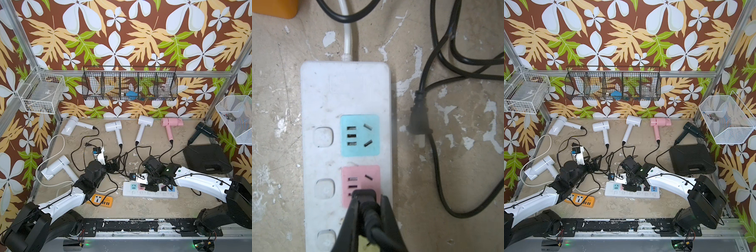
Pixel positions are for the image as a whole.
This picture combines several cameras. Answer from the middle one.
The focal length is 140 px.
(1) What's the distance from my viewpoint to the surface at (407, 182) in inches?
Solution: 6.5
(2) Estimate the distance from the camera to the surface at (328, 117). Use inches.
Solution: 4.5
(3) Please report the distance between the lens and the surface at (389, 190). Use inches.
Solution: 5.0
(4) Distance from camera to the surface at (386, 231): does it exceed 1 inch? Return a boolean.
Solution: true
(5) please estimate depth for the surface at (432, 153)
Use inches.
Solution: 6.6
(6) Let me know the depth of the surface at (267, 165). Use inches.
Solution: 5.3
